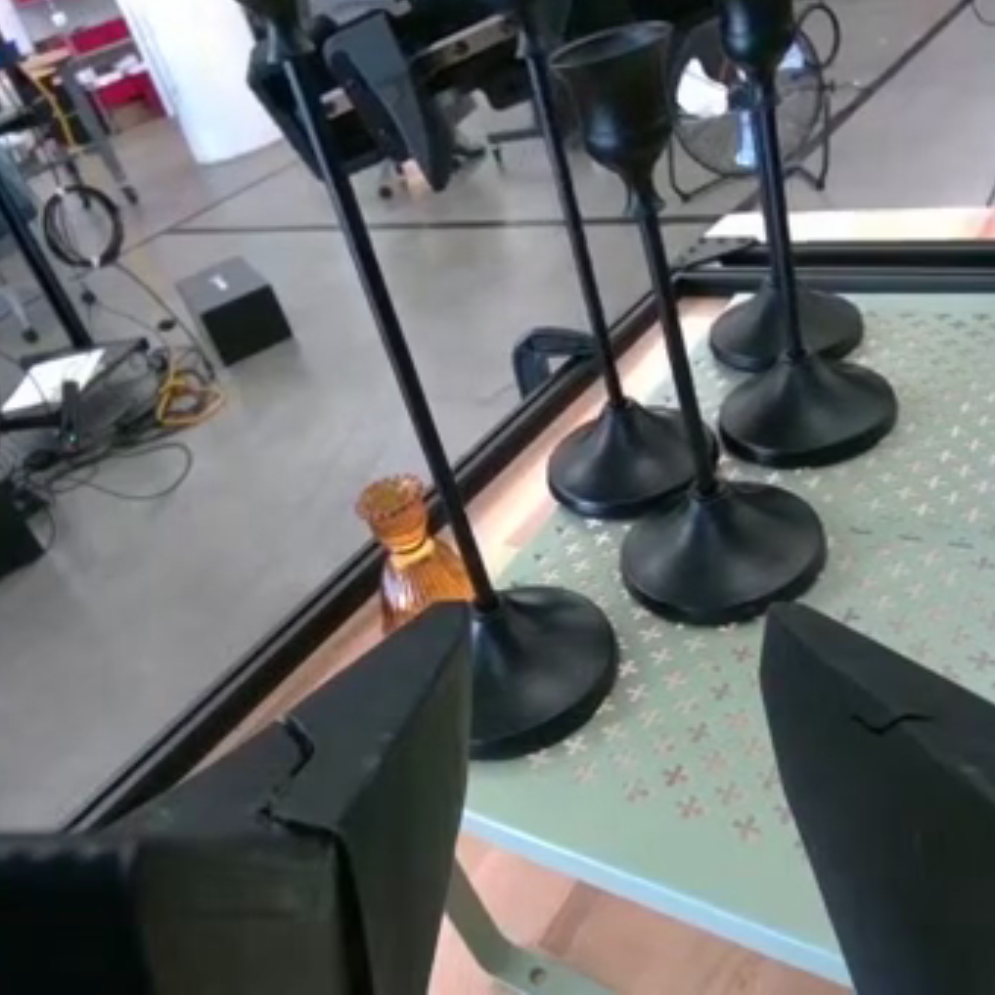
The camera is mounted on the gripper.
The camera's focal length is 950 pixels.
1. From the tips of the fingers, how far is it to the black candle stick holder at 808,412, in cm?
26.7
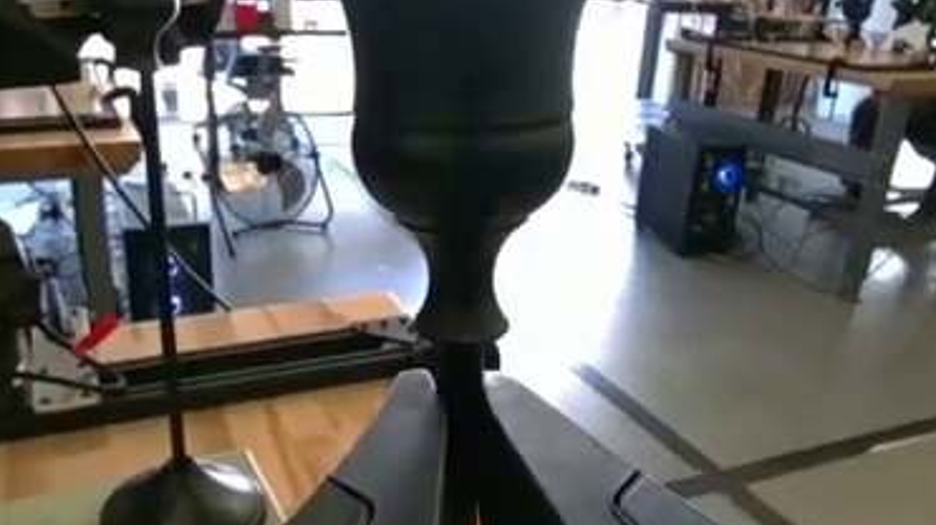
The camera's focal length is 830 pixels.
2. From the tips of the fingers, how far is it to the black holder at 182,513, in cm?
24.7
